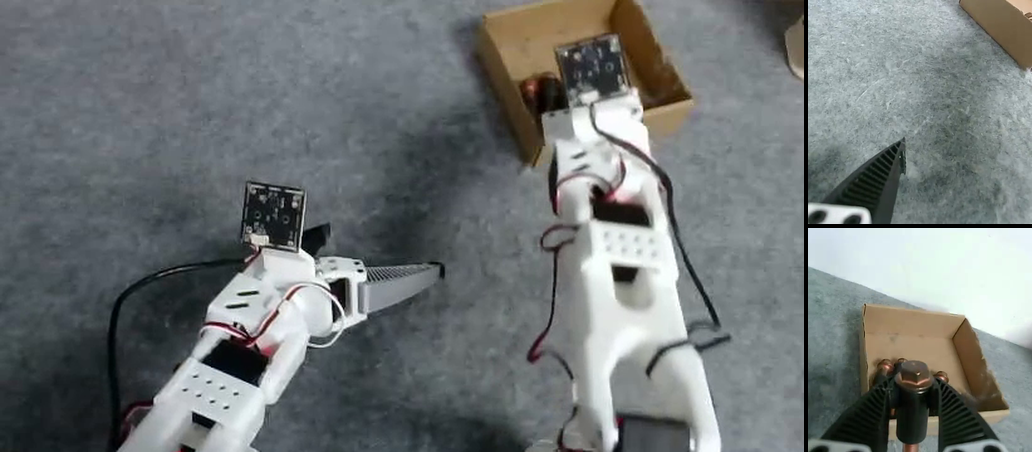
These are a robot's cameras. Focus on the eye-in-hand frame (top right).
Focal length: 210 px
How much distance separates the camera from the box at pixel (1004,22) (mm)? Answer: 270 mm.
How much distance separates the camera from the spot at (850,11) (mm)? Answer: 283 mm.
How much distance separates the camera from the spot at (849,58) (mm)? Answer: 236 mm.
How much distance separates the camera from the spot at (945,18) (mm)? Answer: 306 mm.
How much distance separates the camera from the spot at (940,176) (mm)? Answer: 179 mm.
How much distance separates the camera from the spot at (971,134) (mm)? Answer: 206 mm.
